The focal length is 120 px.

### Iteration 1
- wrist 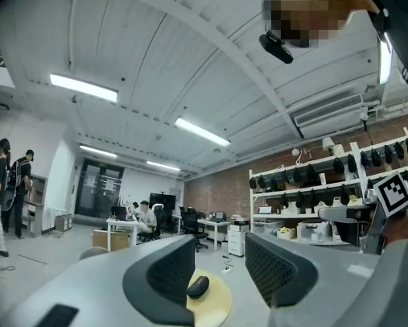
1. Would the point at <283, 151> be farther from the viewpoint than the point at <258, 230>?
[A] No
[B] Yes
[B]
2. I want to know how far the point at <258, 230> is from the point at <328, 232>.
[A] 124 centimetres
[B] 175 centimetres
[A]
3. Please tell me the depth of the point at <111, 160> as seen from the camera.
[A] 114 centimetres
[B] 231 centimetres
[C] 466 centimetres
[C]

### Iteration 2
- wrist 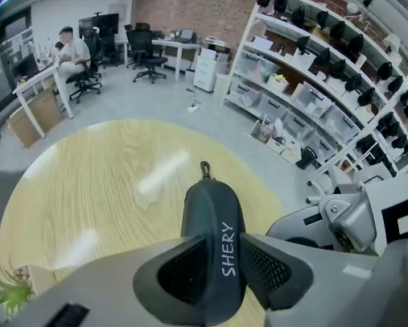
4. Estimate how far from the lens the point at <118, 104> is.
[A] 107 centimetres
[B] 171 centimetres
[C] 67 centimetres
[B]
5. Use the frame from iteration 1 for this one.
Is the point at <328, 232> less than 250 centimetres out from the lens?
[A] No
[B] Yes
[B]
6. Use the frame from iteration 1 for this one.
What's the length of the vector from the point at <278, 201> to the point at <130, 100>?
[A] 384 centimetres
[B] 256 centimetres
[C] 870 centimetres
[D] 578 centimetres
[A]
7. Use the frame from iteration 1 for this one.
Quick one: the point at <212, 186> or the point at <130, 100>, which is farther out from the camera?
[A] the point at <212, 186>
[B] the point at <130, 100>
[A]
